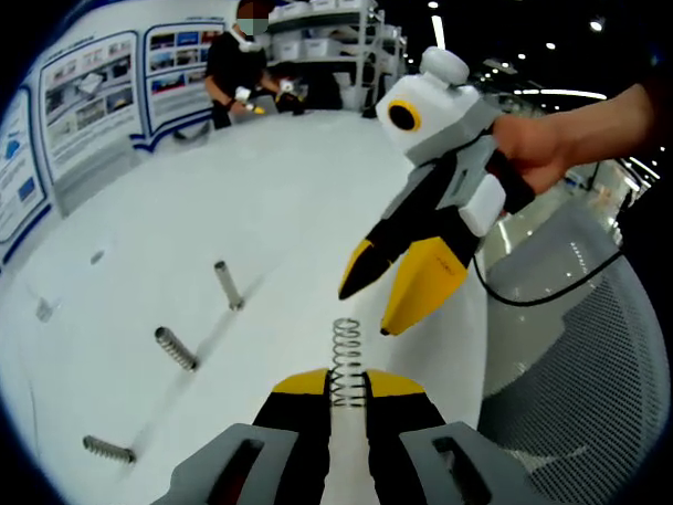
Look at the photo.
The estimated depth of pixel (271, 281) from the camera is 25.0 centimetres.
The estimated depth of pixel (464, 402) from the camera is 14.8 centimetres.
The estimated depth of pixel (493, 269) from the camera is 27.3 centimetres.
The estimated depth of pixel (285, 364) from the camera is 17.9 centimetres.
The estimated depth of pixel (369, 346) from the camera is 19.6 centimetres.
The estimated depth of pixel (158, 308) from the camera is 20.7 centimetres.
